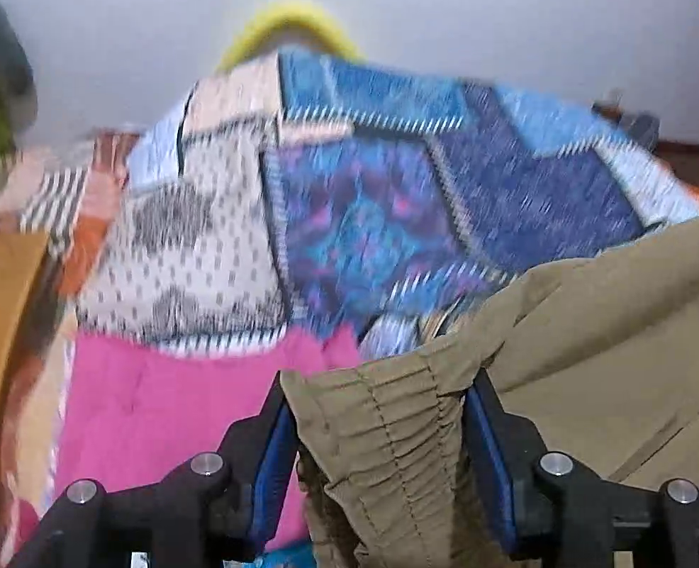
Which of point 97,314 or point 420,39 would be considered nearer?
point 97,314

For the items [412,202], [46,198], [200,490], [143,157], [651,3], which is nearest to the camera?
[200,490]

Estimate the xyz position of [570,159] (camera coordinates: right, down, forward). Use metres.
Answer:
(0.263, -0.149, 0.459)

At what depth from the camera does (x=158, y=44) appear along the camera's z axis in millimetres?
1052

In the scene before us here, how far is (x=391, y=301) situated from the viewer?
0.333 m

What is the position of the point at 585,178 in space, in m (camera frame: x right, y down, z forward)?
(0.272, -0.122, 0.442)

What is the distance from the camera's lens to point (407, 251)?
41.5cm

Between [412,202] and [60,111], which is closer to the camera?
[412,202]

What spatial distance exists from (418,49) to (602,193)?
1004mm

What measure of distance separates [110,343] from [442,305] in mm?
282

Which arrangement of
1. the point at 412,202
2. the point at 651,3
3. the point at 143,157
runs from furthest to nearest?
the point at 651,3 → the point at 143,157 → the point at 412,202

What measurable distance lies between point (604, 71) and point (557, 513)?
5.799 ft

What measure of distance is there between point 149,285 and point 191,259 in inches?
1.91

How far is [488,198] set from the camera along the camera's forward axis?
18.04 inches

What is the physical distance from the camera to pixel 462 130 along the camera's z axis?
0.511 meters

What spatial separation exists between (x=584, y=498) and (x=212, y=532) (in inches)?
2.51

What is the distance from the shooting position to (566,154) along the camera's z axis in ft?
1.524

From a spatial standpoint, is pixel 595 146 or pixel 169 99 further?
pixel 169 99

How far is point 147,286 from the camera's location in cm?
38.0

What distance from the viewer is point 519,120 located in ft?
1.674

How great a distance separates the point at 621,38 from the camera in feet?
3.922

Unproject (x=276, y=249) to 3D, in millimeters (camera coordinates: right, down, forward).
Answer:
(-74, -35, 436)

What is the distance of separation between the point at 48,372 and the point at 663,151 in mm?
2284
